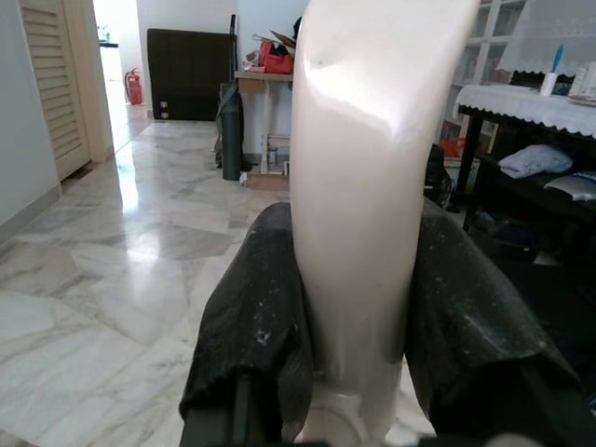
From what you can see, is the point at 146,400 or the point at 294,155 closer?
the point at 294,155

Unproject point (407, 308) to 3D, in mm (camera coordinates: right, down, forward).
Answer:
(19, 17, 67)

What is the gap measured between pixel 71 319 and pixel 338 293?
133.9 centimetres

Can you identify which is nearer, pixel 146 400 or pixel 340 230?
pixel 340 230

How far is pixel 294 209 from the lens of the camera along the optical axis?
6.1cm

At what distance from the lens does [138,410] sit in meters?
0.900

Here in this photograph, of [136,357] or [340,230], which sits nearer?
[340,230]

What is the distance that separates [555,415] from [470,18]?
64 mm

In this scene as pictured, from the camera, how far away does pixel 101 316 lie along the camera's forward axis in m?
1.175

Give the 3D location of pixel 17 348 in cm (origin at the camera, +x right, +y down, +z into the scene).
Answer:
(-79.1, 36.6, 103.2)

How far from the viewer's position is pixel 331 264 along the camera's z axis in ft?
0.193

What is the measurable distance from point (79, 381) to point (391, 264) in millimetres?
1147

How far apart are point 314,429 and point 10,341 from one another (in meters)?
1.323

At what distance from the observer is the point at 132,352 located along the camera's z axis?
3.454 feet

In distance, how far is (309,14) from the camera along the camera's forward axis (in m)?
0.062

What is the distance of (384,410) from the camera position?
80 mm

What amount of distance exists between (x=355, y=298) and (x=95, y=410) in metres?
1.070

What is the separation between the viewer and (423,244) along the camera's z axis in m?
0.063

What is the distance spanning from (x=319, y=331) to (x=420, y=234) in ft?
0.078

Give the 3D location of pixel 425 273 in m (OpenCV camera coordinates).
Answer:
(0.020, 0.009, 0.061)

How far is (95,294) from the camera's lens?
126.7cm
